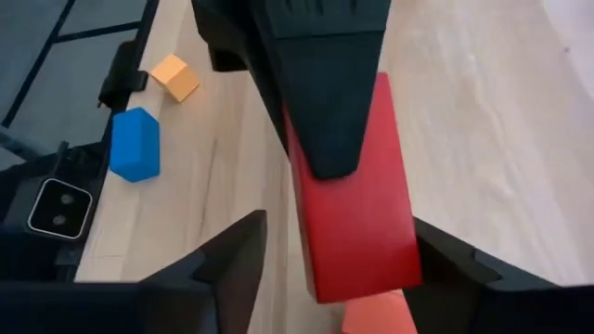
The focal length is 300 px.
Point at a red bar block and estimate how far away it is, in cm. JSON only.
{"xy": [354, 208], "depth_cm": 7.9}
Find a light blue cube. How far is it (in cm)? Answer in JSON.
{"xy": [135, 129], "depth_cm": 26.6}
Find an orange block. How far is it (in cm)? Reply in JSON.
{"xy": [174, 74], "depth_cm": 29.5}
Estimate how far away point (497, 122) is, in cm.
23.3
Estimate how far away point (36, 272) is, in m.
0.261
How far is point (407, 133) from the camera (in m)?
0.244
